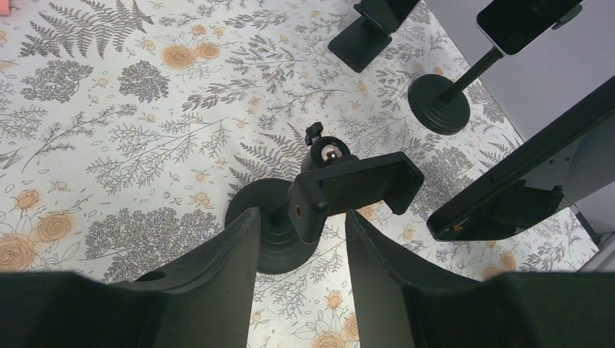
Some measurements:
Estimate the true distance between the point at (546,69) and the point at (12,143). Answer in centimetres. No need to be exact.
Just about 80cm.
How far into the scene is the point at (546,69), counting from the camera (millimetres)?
I'd say 565mm.
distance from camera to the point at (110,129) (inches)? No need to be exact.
It's 14in away.
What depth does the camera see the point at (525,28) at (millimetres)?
Looks like 373mm.
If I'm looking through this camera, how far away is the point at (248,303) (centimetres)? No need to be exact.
Depth: 12cm.
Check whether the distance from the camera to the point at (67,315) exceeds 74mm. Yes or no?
no
